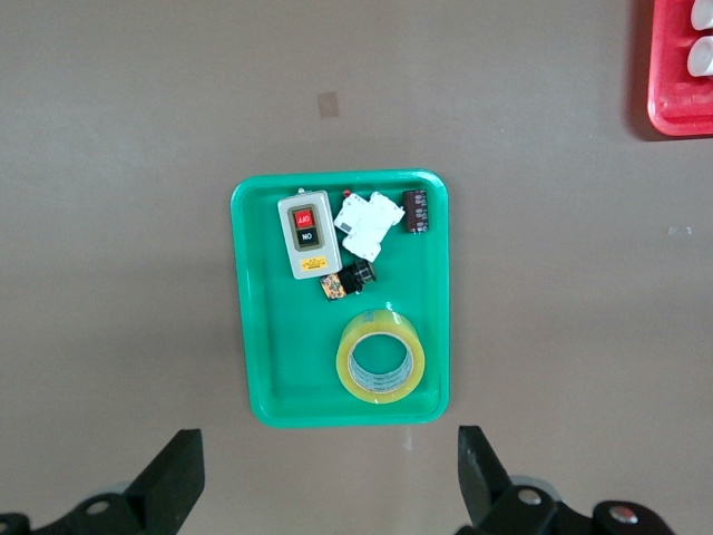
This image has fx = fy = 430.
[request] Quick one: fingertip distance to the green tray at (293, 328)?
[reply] About 42.6cm
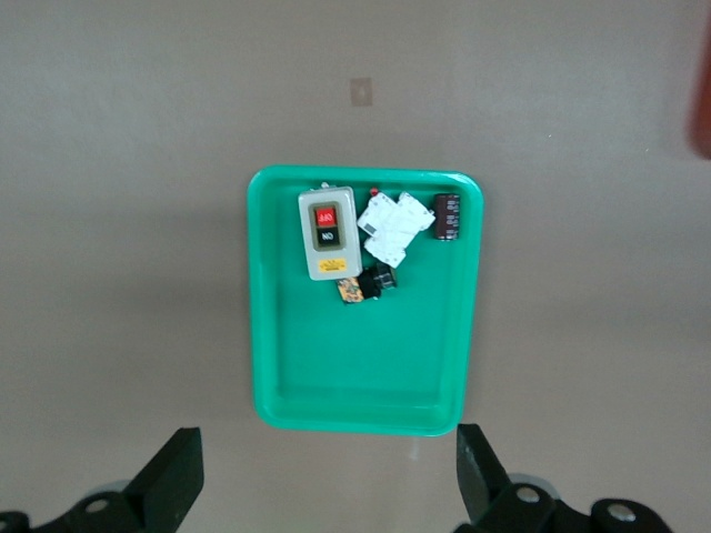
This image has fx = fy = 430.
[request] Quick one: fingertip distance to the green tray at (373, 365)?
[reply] About 40.1cm
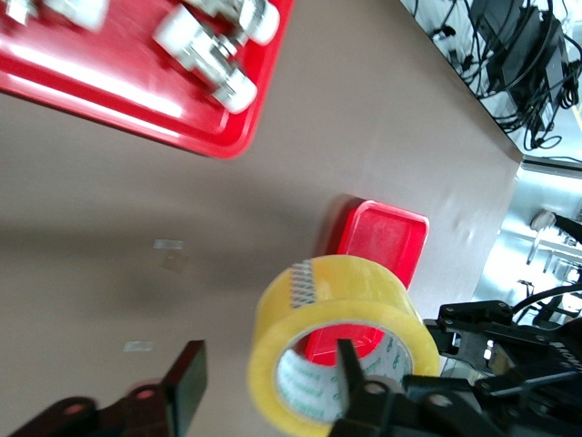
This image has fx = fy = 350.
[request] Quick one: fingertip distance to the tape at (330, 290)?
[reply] About 9.0cm
